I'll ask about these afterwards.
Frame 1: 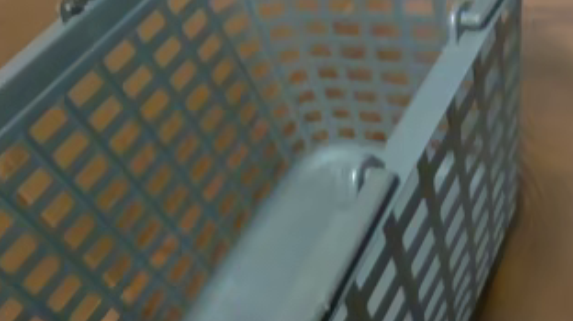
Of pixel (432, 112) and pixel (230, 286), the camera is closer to pixel (432, 112).
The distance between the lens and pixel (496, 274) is 47 centimeters.
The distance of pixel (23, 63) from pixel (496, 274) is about 38 centimeters.
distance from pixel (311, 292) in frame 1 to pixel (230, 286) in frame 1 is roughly 36 centimeters
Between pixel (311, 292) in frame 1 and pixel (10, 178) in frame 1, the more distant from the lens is pixel (10, 178) in frame 1.
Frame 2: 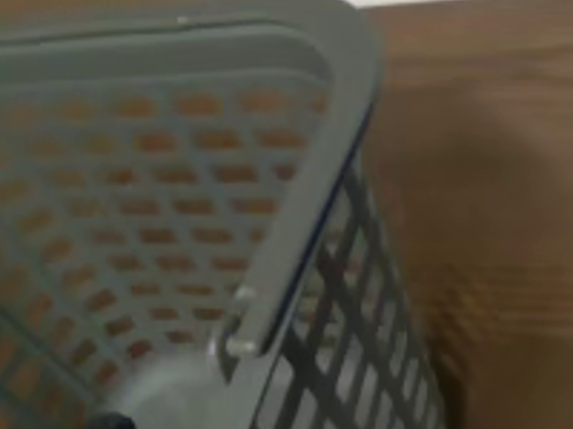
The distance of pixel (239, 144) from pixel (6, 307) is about 19 centimeters.
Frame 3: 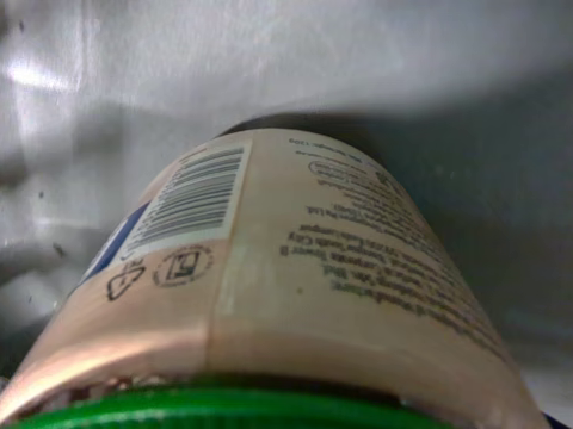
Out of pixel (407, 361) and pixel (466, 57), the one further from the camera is pixel (466, 57).
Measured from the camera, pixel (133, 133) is 9 centimeters away.
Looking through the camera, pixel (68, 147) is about 9 centimeters away.
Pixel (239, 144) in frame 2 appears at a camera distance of 45 centimeters.
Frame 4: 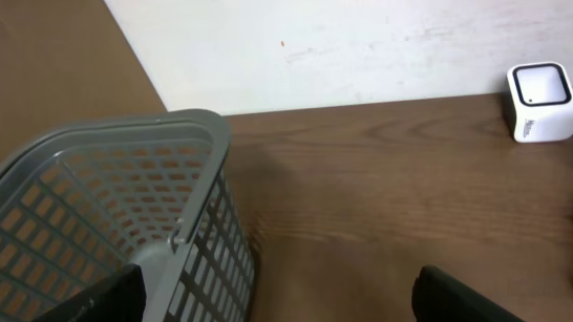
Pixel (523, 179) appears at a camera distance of 55 centimeters.
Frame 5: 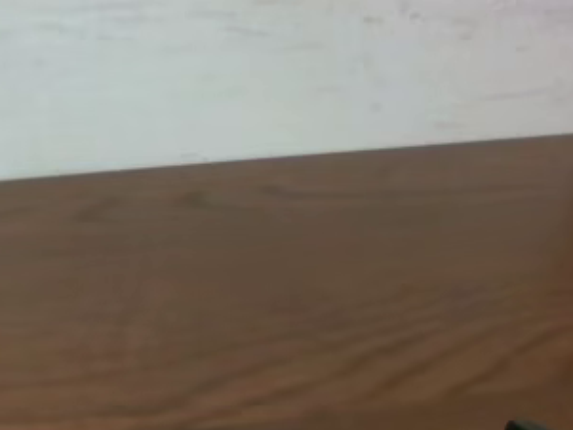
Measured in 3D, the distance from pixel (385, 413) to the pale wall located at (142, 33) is 38 centimeters.
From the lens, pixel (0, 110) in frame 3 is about 8 centimeters away.
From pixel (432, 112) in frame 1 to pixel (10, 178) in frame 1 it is 27 centimeters.
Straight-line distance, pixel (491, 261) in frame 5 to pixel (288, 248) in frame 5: 14 centimeters.
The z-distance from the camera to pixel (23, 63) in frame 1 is 39 centimeters.
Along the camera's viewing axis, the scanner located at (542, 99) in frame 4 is 57 centimeters out.
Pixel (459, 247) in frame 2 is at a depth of 64 centimeters.
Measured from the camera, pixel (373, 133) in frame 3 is 8 centimeters away.
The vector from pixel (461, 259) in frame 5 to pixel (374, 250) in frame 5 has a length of 6 centimeters.
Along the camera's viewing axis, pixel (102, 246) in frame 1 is 44 centimeters out.
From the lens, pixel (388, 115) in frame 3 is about 8 centimeters away.
